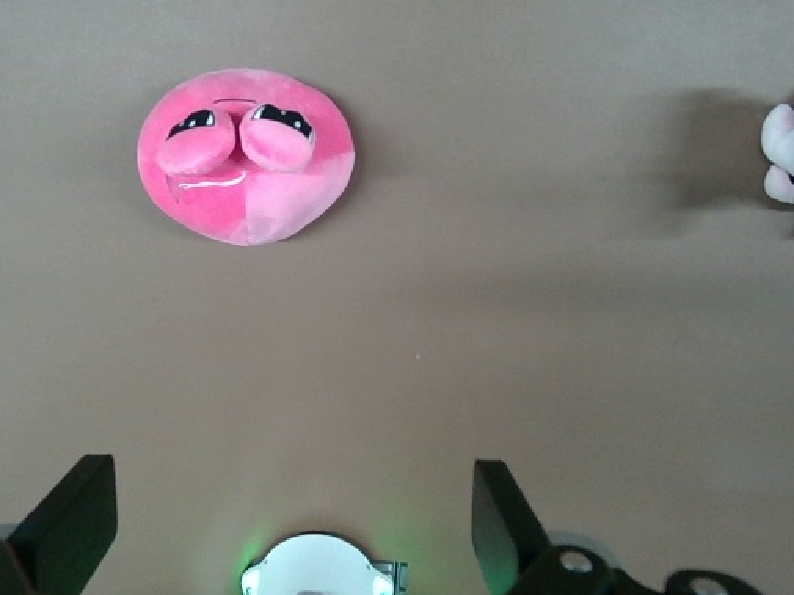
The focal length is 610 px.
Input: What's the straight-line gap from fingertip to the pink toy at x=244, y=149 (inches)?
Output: It's 12.9 in.
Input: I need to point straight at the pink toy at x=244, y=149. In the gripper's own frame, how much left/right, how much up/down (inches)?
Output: Move 2.2 in left and 4.9 in up.
